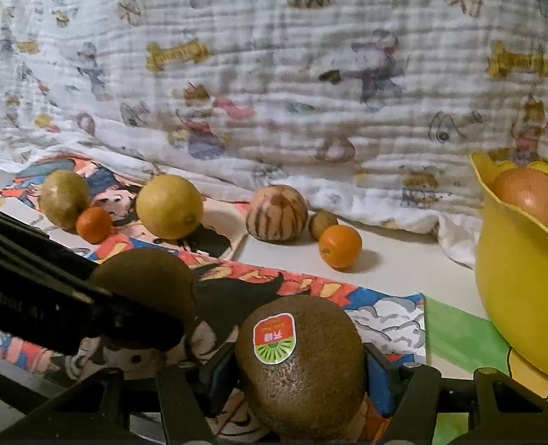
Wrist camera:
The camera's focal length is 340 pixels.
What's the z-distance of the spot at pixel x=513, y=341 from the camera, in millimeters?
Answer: Roughly 174 millimeters.
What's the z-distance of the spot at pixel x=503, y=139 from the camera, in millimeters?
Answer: Roughly 250 millimeters.
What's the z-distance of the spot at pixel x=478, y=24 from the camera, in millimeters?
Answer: Roughly 210 millimeters.
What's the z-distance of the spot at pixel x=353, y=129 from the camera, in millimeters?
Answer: Roughly 294 millimeters.
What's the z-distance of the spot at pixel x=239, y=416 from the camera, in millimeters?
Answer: Roughly 152 millimeters.
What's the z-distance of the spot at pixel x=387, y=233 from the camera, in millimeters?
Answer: Roughly 314 millimeters.
